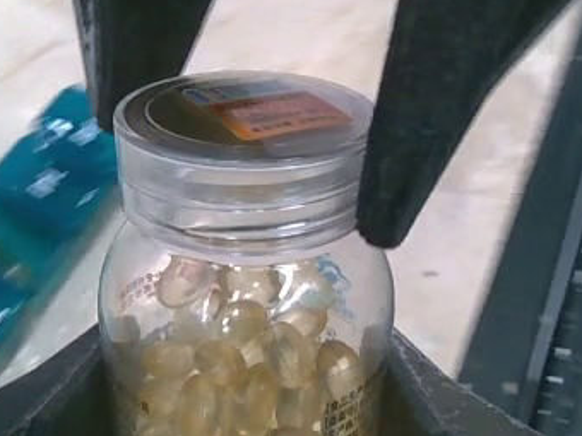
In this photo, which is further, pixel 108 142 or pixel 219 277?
pixel 108 142

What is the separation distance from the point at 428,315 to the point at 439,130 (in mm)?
223

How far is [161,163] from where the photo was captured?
86 mm

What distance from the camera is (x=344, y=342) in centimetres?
10.3

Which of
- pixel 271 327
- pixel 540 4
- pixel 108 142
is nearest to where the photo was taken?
pixel 540 4

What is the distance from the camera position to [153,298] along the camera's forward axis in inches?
3.90

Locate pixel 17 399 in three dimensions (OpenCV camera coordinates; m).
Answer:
(-0.040, 0.027, 0.097)

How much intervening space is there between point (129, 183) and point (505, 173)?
284 mm

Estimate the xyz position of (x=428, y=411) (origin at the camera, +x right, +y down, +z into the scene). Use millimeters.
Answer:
(20, 28, 94)

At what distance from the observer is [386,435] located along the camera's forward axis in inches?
4.61

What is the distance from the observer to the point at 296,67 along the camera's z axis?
0.340m

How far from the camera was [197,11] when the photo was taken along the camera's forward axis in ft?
0.313

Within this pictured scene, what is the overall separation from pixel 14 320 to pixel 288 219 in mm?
179

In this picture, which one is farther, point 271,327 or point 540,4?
point 271,327

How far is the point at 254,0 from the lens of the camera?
0.354m

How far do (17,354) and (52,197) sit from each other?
6.0 cm

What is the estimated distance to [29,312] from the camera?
25.3 cm

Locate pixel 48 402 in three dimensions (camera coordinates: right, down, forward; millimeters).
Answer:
(-35, 27, 96)

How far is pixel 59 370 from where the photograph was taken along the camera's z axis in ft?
0.361

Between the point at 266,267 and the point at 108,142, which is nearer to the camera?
the point at 266,267

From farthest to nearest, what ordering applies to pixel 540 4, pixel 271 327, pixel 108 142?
pixel 108 142 > pixel 271 327 > pixel 540 4

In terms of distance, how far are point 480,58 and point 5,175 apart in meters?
0.217
